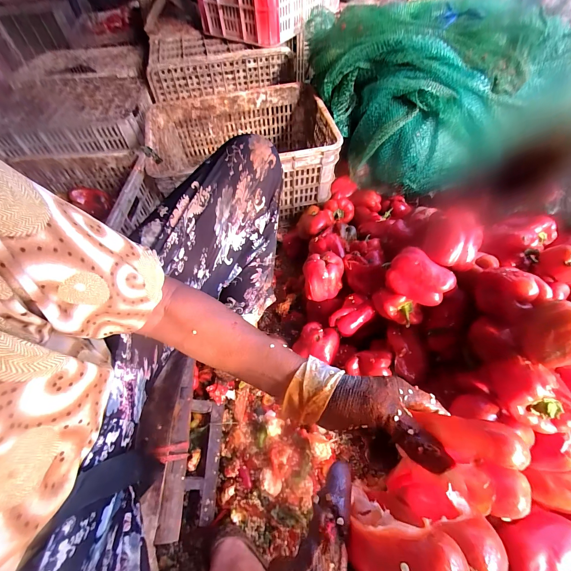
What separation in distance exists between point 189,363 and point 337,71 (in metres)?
0.842

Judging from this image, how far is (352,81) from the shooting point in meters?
0.805

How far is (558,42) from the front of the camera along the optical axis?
2.204 ft

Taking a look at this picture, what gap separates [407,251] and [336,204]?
0.412 m

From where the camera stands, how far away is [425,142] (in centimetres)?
76.3

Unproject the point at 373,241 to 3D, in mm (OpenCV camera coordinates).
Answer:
(206, -104, 659)

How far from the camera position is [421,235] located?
2.054ft

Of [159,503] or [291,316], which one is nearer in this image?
[159,503]

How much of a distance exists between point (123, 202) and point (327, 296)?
50.9 cm

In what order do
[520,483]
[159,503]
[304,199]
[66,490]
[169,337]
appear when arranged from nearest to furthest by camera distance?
[520,483] → [66,490] → [169,337] → [159,503] → [304,199]

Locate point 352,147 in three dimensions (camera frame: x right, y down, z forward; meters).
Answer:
(0.214, -0.440, 0.897)

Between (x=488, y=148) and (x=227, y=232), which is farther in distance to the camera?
(x=488, y=148)

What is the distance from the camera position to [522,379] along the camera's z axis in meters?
0.384

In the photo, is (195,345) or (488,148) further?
(488,148)

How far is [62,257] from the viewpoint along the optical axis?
0.689ft

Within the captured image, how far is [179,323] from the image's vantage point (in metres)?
0.311

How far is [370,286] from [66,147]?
3.458 ft

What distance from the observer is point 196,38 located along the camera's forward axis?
40.87 inches

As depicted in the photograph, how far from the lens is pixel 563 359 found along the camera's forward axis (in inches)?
14.84

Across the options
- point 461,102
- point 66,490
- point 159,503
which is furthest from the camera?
point 461,102

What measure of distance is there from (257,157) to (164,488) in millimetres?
477

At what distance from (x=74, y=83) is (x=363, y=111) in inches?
41.30

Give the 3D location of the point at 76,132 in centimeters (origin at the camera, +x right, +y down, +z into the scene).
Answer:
(-66.3, -48.7, 89.5)
